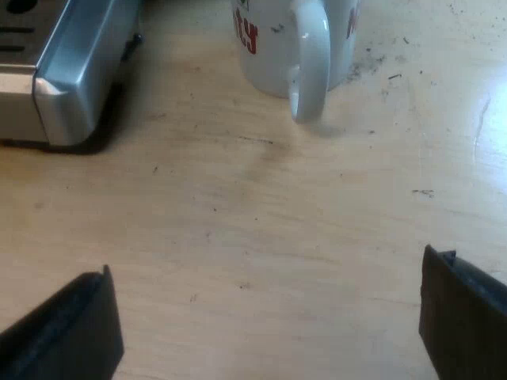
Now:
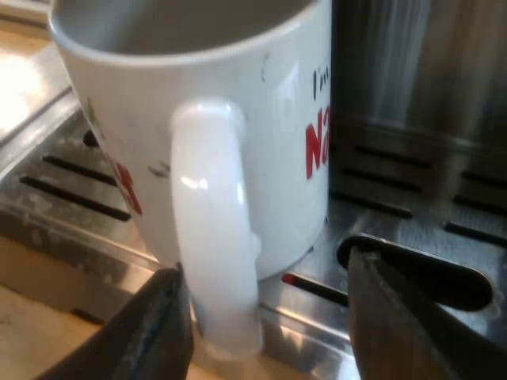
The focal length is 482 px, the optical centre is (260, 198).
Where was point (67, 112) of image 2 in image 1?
out of view
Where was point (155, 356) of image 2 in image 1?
on the gripper
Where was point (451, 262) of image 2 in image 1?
out of view
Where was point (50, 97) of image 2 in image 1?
out of view
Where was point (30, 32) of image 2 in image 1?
out of view
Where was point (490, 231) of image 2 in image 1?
out of view
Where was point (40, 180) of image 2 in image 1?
out of view
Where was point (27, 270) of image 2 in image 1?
out of view
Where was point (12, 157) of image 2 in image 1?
out of view
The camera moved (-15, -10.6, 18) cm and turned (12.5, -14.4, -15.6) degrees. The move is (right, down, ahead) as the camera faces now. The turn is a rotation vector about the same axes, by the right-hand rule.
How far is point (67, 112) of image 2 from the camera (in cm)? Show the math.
Match in image 1: out of view, so can't triangulate
Depth ≈ 27.4 cm
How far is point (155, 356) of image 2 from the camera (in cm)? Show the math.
Match in image 1: it moves with the camera, so can't triangulate
Depth ≈ 9.7 cm
